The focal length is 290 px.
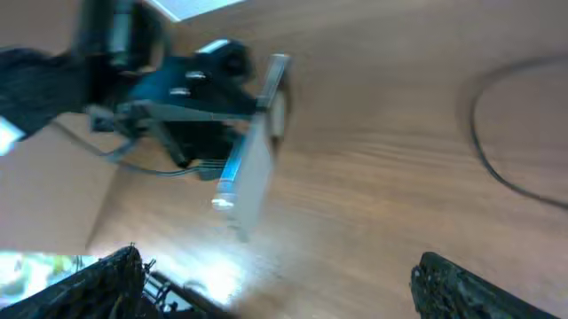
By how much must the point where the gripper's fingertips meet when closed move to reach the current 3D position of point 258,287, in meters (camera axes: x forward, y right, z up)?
(0.383, -0.038, -0.180)

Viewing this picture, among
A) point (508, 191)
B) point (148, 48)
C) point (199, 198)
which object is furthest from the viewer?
point (199, 198)

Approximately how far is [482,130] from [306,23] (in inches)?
16.38

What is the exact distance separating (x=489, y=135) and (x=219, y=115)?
0.34 meters

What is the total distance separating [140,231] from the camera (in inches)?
28.10

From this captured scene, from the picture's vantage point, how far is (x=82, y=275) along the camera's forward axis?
0.237ft

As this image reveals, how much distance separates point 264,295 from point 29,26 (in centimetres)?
87.3

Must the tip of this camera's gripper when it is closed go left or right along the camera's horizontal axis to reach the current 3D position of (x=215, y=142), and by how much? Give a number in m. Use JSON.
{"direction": "left", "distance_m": 0.069}

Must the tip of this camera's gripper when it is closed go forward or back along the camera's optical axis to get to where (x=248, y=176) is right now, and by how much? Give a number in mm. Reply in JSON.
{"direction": "forward", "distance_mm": 128}

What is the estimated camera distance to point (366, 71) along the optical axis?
1.628ft

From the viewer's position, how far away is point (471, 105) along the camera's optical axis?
0.39m

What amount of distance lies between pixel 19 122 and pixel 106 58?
0.297 feet

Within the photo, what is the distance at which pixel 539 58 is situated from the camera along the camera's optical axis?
1.179 ft

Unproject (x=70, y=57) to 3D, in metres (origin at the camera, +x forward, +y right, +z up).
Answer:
(0.259, -0.192, 0.092)

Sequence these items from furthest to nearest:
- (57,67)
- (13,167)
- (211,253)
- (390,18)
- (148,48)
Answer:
(13,167)
(211,253)
(390,18)
(148,48)
(57,67)

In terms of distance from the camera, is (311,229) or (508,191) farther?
(311,229)

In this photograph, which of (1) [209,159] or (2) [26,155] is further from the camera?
(2) [26,155]

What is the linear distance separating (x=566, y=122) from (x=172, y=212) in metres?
0.69

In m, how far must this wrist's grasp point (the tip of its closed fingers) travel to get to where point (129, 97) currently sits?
0.20

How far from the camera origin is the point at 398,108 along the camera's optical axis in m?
0.44

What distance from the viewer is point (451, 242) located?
1.143 feet

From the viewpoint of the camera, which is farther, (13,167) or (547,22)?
(13,167)

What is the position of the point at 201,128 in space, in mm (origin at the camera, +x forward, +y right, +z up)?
(287, -80, 30)

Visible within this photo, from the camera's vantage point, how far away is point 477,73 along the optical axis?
0.40 meters

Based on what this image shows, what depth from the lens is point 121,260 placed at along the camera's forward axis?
8.3 centimetres

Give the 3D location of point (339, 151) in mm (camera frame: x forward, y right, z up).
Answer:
(475, 95, 11)

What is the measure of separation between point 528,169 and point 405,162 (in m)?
0.14
